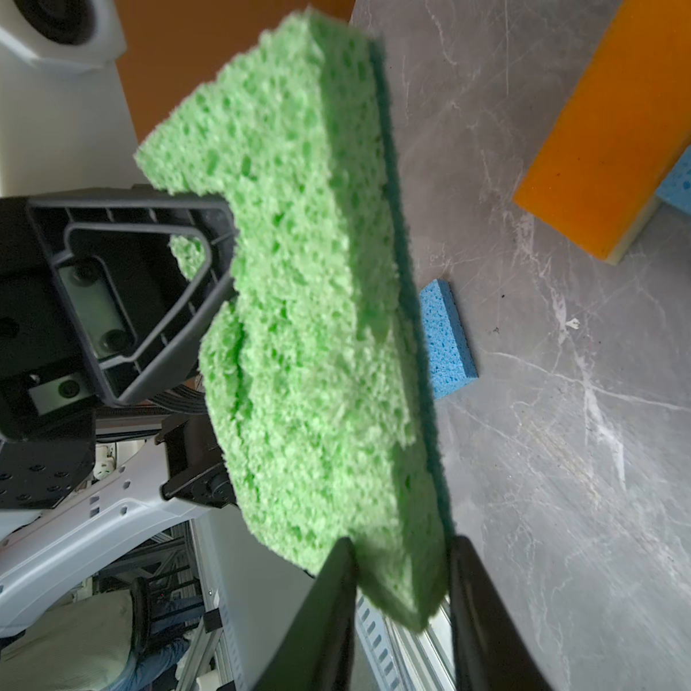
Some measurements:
Panning a tight window horizontally from the green sponge located at 312,356 toward the orange sponge located at 676,49: is that a pan to the left or right?
right
Cropping slivers off the image's lower edge, which object is lost sooner, the green sponge located at 312,356 or the orange sponge located at 676,49?
the green sponge
Scanning this photo from bottom to top, which of the orange sponge located at 676,49 or the green sponge located at 312,356 do you reach last?
the orange sponge
If the image is given a quarter turn counterclockwise, would the orange sponge located at 676,49 end up below or above the green sponge located at 312,356?
above
